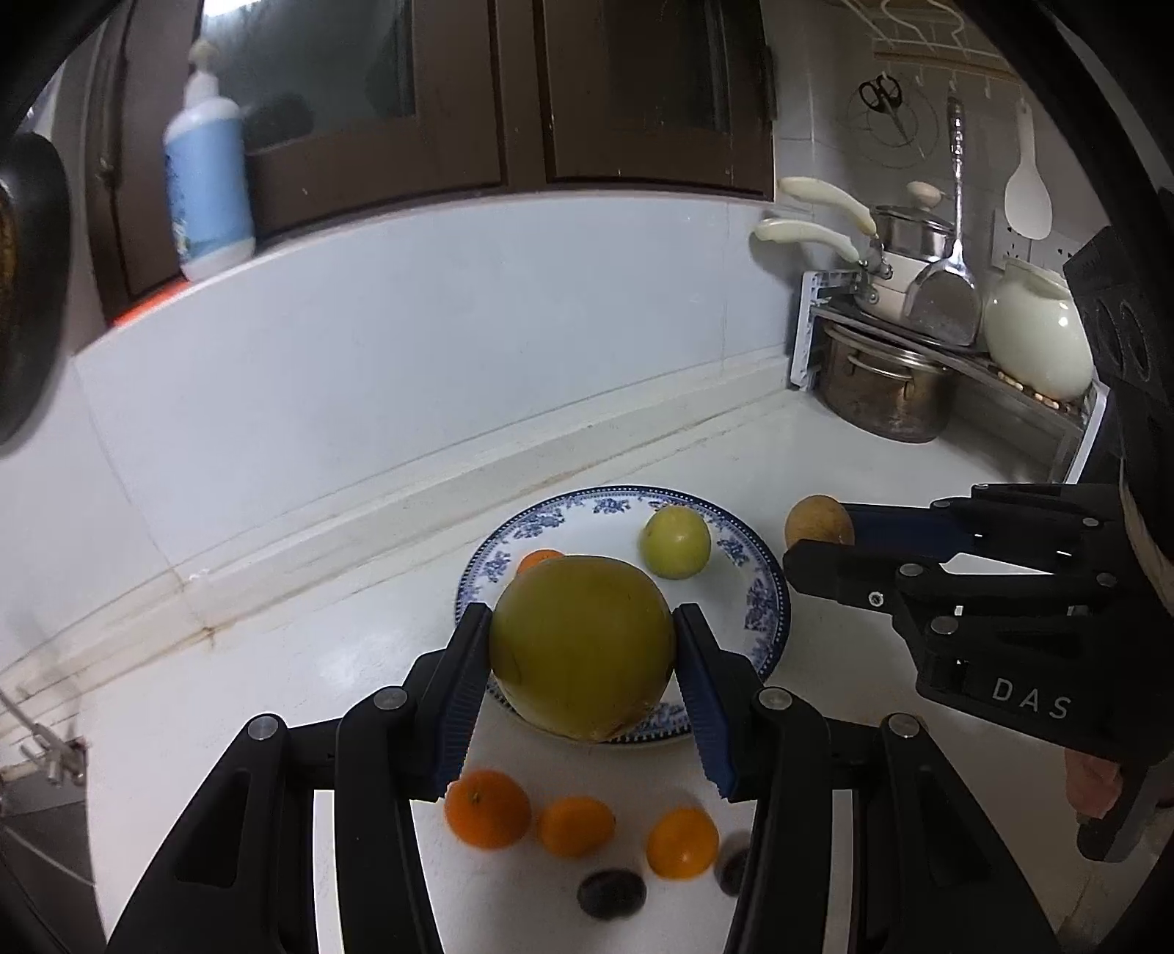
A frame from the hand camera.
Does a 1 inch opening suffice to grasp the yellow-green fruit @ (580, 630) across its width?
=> no
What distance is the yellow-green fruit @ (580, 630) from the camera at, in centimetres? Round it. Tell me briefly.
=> Looking through the camera, the yellow-green fruit @ (580, 630) is about 9 centimetres away.
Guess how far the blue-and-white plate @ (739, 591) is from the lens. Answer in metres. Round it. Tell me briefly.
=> The blue-and-white plate @ (739, 591) lies at roughly 0.28 metres from the camera.
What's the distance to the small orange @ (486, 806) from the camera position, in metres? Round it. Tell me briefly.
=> Along the camera's viewing axis, the small orange @ (486, 806) is 0.16 metres out.
